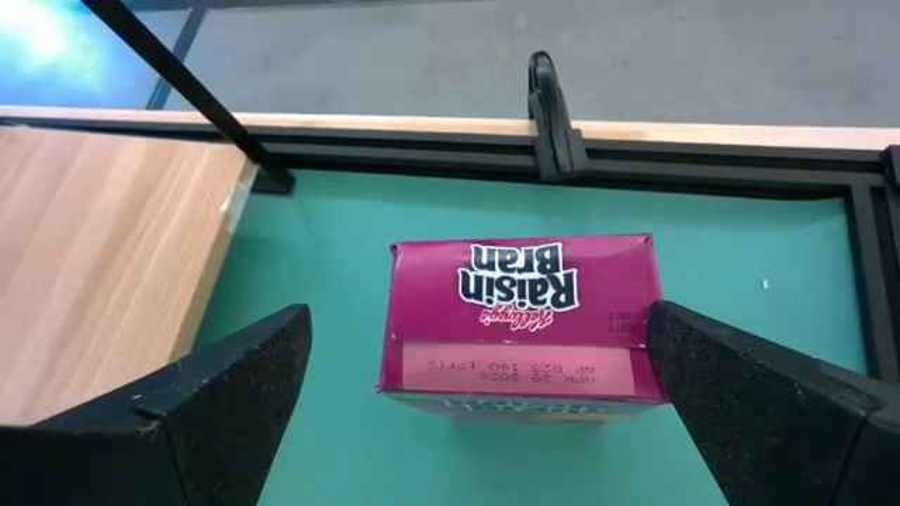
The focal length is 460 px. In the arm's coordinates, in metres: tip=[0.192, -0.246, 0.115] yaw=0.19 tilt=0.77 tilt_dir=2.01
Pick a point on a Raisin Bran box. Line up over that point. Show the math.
Raisin Bran box: pixel (519, 319)
Going straight down, the gripper lands at: (493, 331)
Error right in the picture: about 0.007 m
Error up in the picture: about 0.001 m
Picture right, in the arm's axes = (cos(yaw), sin(yaw)) = (cos(0.19), sin(0.19)) = (0.982, 0.189)
Picture up, in the arm's axes = (-sin(yaw), cos(yaw)) = (-0.189, 0.982)
Move = error right * picture right + error up * picture up = 0.007 * (0.982, 0.189) + 0.001 * (-0.189, 0.982) = (0.007, 0.002) m
Goal = tip + move = (0.192, -0.246) + (0.007, 0.002) = (0.199, -0.244) m
Distance to move = sqrt(0.007^2 + 0.002^2) = 0.007 m
Lined up before the move (within 0.02 m)? 0.007 < 0.02, so yes
